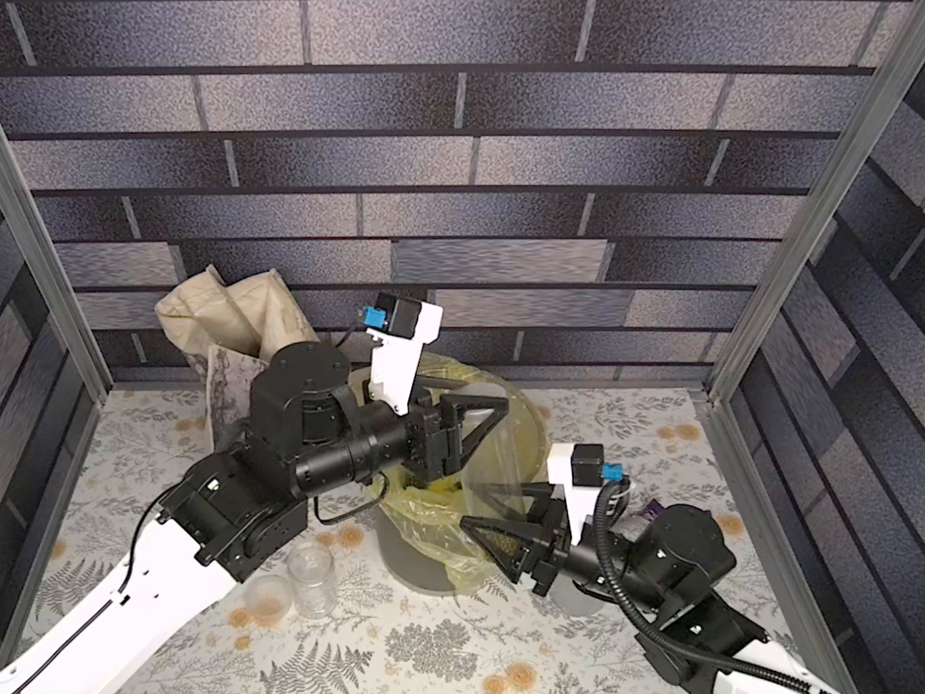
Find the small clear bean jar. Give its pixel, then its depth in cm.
(316, 592), 93.9 cm
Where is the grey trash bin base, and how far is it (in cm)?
(425, 567), 71.9 cm
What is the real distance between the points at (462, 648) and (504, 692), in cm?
8.1
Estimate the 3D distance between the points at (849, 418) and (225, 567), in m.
0.922
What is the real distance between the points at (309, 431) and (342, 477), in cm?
6.7
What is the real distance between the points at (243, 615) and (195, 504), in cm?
53.0
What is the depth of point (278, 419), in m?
0.434
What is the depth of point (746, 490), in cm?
110.9
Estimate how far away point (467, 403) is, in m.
0.528
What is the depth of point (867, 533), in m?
0.893
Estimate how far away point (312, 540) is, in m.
1.028
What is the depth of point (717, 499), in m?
1.072
